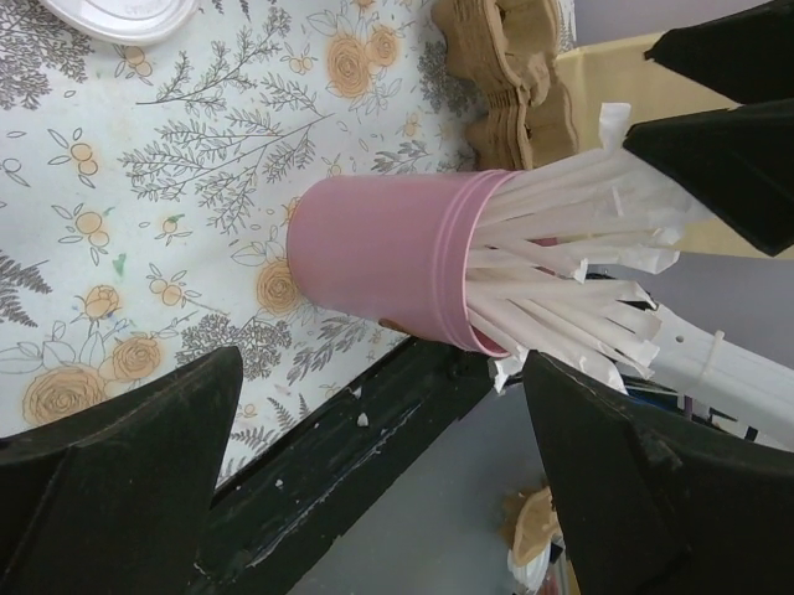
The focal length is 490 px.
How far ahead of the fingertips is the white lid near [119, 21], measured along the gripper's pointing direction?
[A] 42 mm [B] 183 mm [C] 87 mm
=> [B]
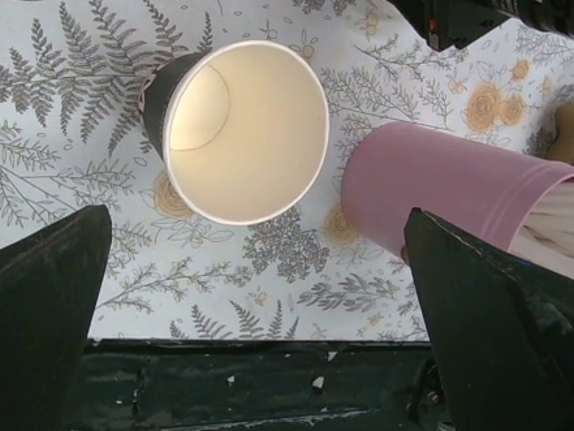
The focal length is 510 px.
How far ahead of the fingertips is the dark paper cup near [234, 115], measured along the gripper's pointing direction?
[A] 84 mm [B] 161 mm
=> [B]
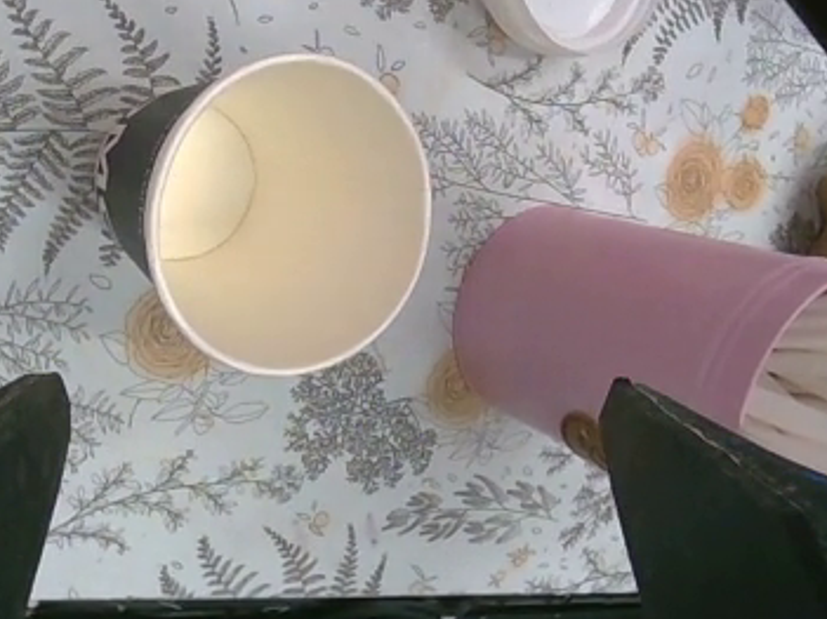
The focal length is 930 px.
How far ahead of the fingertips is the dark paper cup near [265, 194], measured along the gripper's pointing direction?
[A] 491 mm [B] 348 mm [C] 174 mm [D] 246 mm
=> [C]
